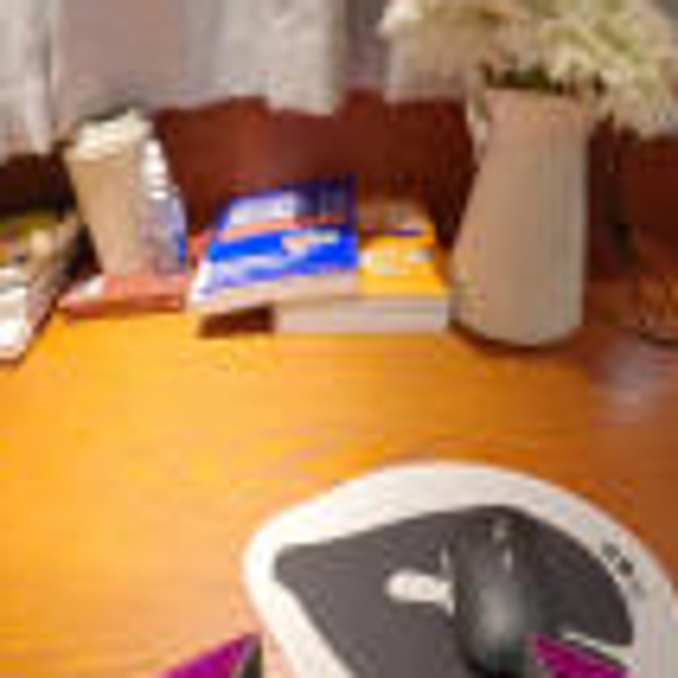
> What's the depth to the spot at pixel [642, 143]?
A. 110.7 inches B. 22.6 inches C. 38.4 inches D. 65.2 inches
B. 22.6 inches
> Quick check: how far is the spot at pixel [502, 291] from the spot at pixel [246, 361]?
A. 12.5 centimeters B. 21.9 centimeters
B. 21.9 centimeters
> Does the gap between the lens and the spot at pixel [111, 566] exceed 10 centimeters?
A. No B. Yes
B. Yes
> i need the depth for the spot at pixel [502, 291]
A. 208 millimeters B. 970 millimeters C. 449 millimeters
C. 449 millimeters
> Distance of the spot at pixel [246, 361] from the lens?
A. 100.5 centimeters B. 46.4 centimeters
B. 46.4 centimeters
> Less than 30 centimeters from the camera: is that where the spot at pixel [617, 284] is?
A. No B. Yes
A. No
